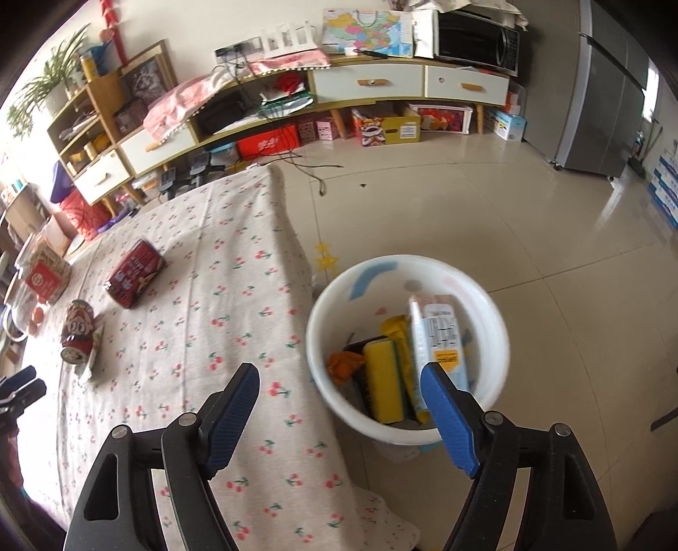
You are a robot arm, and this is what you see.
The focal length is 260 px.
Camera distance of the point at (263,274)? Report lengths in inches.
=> 10.5 inches
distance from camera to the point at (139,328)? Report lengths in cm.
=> 24.4 centimetres
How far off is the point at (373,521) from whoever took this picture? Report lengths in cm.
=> 20.7 centimetres
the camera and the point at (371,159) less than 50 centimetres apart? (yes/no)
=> no
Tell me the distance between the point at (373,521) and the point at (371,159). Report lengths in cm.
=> 108.8 centimetres
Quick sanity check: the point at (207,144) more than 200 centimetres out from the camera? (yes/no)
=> no
